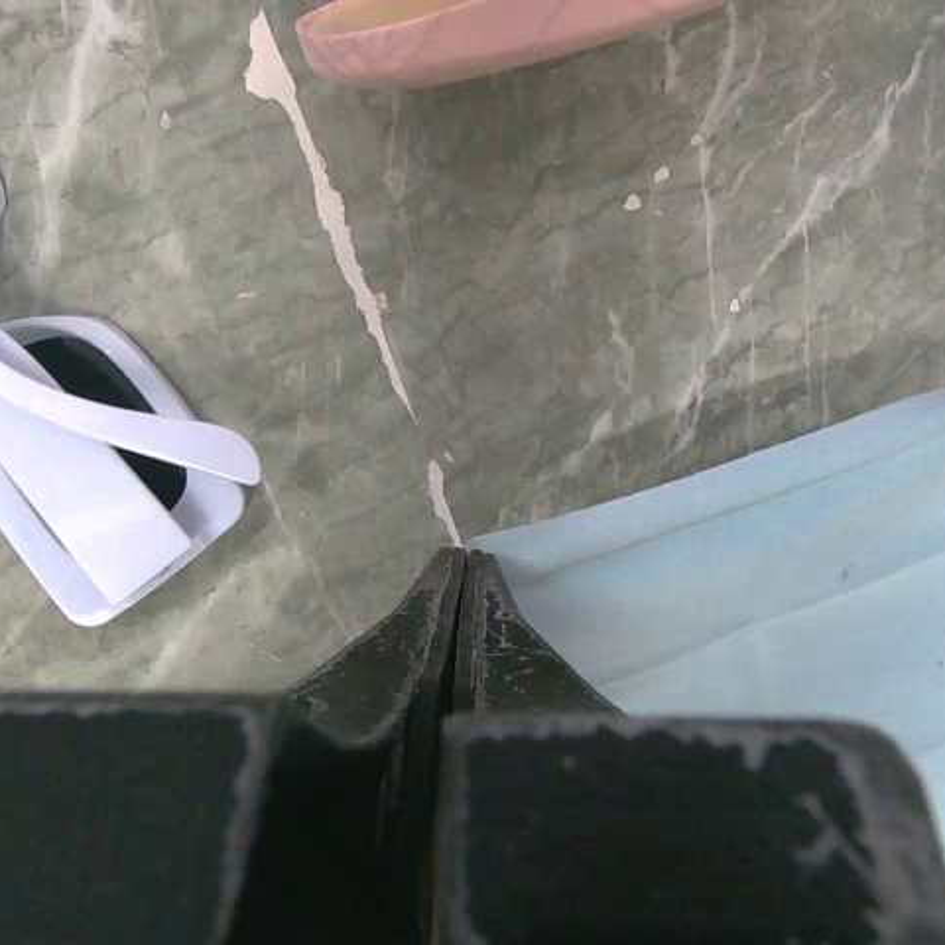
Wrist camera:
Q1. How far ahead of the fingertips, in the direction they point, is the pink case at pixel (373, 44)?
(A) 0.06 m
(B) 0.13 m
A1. A

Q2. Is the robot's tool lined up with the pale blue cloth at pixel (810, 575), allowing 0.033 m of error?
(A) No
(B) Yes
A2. A

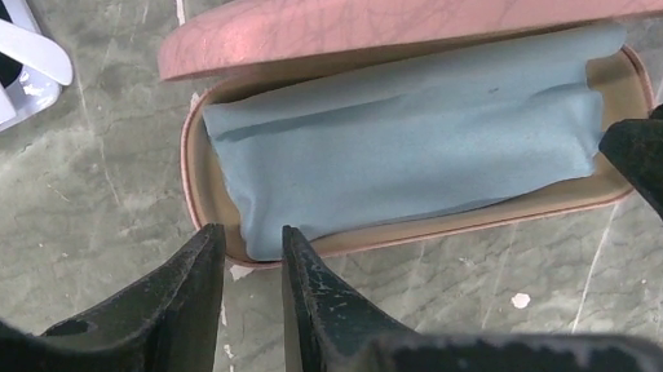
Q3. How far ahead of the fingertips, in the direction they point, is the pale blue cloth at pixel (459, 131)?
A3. 0.04 m

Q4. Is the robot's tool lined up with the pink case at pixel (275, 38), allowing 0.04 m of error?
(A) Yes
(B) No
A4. B

